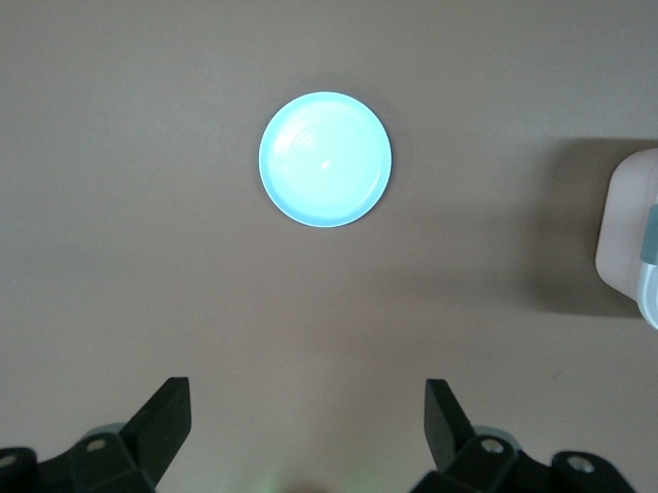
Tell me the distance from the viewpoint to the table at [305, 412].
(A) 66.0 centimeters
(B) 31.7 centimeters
(A) 66.0 centimeters
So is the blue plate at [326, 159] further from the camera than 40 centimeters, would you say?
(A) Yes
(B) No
(A) Yes
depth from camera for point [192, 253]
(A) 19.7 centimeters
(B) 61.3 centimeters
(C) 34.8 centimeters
(B) 61.3 centimeters
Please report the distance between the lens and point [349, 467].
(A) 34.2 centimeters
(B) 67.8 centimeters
(B) 67.8 centimeters
